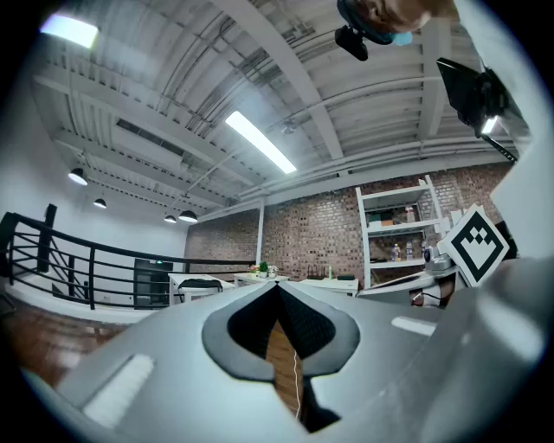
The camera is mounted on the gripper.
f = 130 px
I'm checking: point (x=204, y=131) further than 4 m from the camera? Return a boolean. False
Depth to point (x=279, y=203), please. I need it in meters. Roughly 3.166 m from the viewpoint.
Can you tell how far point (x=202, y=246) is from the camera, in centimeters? The depth is 516.4 cm.
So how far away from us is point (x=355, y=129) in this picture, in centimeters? About 163.2 cm.
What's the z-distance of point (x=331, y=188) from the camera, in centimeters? Point (x=331, y=188) sits about 246.0 cm away.
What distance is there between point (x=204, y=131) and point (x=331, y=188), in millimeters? ~2550 mm
